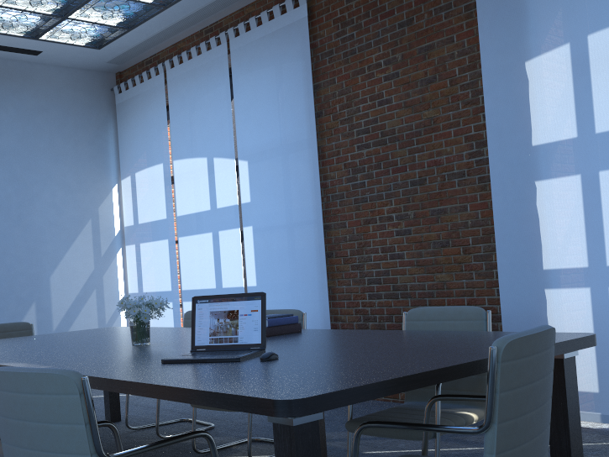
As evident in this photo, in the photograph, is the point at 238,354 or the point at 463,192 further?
the point at 463,192

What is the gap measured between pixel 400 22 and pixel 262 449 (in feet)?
11.9

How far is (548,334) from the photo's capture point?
2.56 metres

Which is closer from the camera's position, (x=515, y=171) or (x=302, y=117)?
(x=515, y=171)

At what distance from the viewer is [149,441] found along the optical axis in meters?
5.45

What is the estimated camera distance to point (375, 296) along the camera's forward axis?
257 inches

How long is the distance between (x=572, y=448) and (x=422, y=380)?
1.15 metres

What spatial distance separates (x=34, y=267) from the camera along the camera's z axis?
8927 mm

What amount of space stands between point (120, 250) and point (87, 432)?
25.2 feet

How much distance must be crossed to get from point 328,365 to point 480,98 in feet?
11.5

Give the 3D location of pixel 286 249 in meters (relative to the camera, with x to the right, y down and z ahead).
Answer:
(-0.17, 0.21, 7.27)

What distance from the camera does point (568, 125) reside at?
16.7ft

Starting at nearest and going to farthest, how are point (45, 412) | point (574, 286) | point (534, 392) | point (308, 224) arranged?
1. point (45, 412)
2. point (534, 392)
3. point (574, 286)
4. point (308, 224)

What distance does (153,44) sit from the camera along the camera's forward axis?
8.84 meters

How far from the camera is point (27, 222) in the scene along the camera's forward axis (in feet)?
29.3

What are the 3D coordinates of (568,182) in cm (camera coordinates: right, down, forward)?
(178, -31, 510)

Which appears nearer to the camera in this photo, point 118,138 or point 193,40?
point 193,40

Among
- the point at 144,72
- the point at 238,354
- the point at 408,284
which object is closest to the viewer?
the point at 238,354

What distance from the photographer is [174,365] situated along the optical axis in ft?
10.4

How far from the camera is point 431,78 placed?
604 cm

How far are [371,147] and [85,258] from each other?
14.9ft

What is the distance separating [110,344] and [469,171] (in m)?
2.99

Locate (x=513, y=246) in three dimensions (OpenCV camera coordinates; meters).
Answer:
(1.51, 0.13, 5.41)
